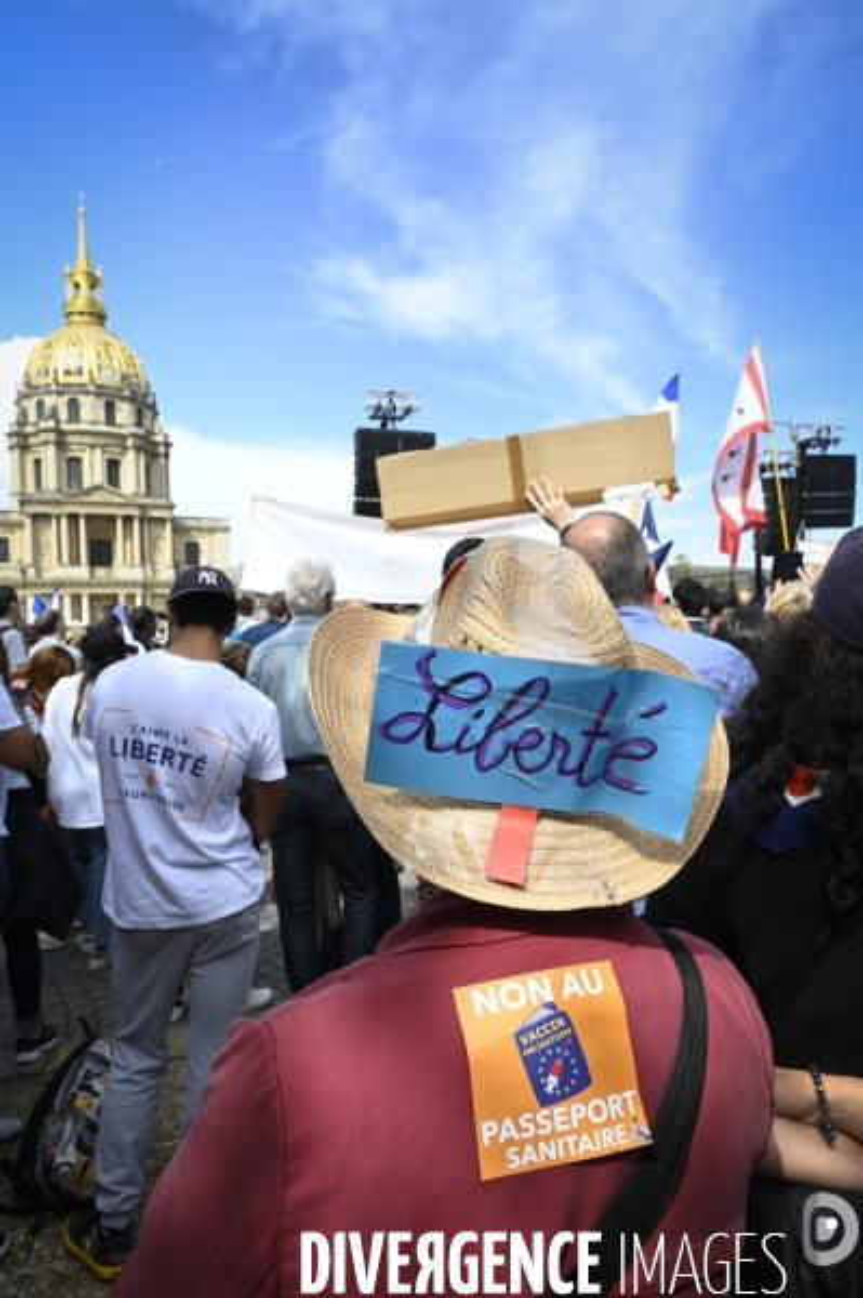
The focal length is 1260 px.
* **real distance the red tape on hat at [511, 844] to the spot at [608, 773]:** 0.13 meters.
* **line length the blue and white protest placard at [539, 732] to the spot at [502, 989]:** 0.25 meters.
* **depth reading for the straw hat at [518, 628]:** 1.28 meters.
* **the spot at [840, 632] observed depth:** 1.52 meters.
* **viewer distance to the red tape on hat at [511, 844]:** 1.23 meters.
